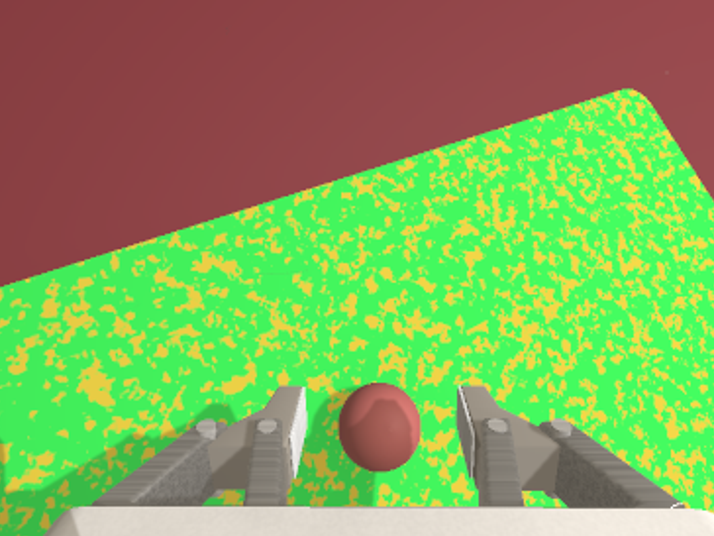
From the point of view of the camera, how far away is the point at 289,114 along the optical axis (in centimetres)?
20.9

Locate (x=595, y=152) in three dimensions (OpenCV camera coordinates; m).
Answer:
(0.135, -0.066, 0.244)

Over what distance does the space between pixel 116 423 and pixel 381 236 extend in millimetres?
125

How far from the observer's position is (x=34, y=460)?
0.15m

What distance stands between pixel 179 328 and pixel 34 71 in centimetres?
12.9

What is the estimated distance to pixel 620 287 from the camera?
0.22 metres

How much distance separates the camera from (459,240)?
211mm

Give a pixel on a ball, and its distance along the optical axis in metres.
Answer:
(379,427), 0.152 metres

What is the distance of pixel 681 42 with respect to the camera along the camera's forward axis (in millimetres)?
291

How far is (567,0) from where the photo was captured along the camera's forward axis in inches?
10.85

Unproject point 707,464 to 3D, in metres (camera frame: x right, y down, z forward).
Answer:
(0.163, 0.091, 0.210)

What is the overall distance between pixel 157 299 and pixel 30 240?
53 mm

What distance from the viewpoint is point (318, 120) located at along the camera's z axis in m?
0.21

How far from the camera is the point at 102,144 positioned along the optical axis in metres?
0.19
